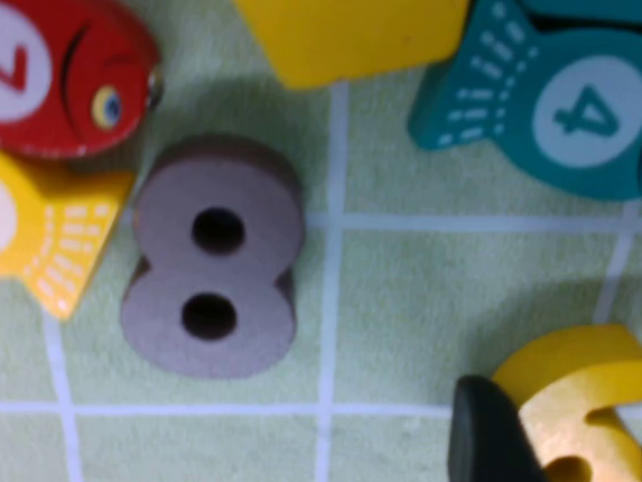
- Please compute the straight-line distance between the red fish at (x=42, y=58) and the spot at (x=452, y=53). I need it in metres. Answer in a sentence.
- The Euclidean distance from the red fish at (x=42, y=58) to the spot at (x=452, y=53) measures 0.052m.
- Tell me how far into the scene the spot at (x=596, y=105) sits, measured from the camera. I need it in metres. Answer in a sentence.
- The range from the camera to the spot at (x=596, y=105) is 0.092m.
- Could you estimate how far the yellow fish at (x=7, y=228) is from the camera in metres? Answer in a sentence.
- From the lens, the yellow fish at (x=7, y=228) is about 0.094m away.
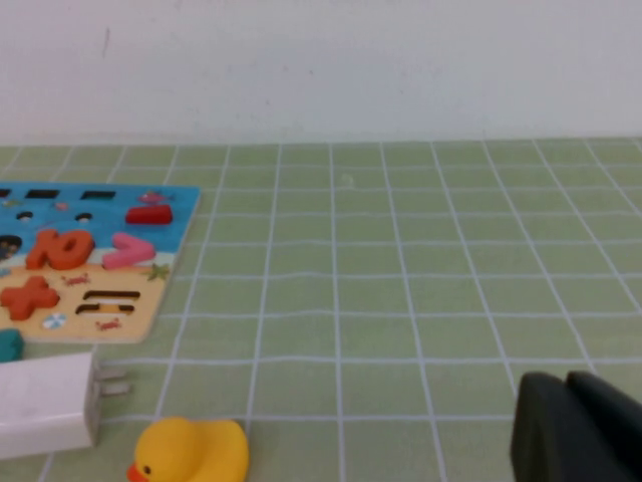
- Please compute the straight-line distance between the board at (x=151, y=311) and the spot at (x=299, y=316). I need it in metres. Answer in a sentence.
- The Euclidean distance from the board at (x=151, y=311) to the spot at (x=299, y=316) measures 0.096m.
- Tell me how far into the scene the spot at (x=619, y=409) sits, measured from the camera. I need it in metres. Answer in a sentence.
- The range from the camera to the spot at (x=619, y=409) is 0.096m.
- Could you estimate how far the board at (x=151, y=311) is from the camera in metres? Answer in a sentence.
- From the lens, the board at (x=151, y=311) is about 0.391m away.
